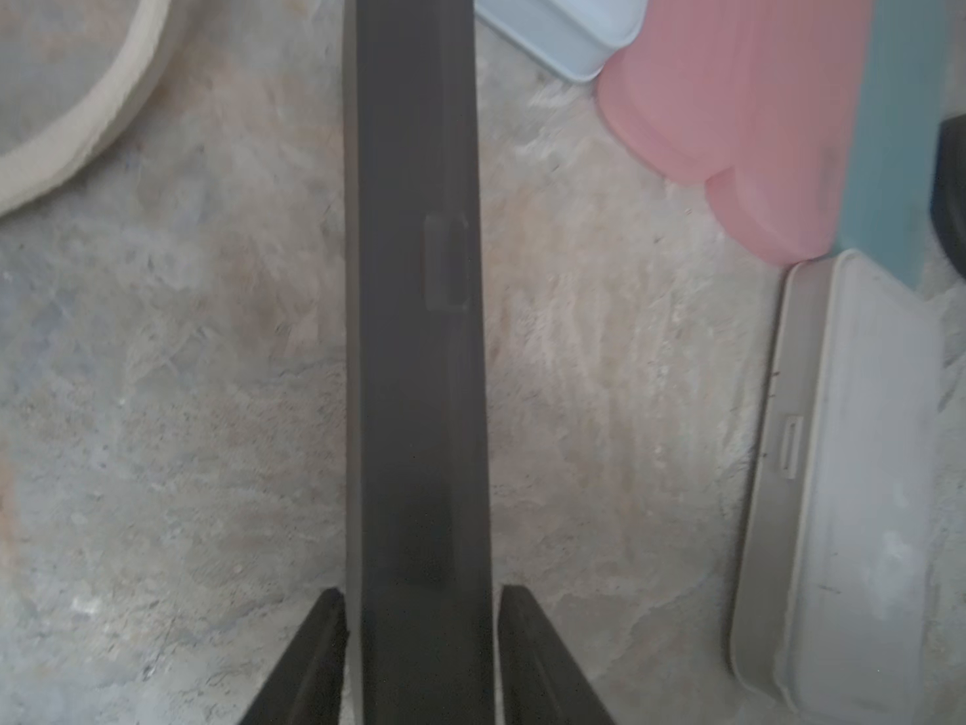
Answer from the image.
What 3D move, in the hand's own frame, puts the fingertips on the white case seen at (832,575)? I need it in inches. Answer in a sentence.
It's 6.9 inches right, 3.1 inches down and 2.7 inches forward in the gripper's frame.
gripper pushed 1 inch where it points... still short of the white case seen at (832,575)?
Yes
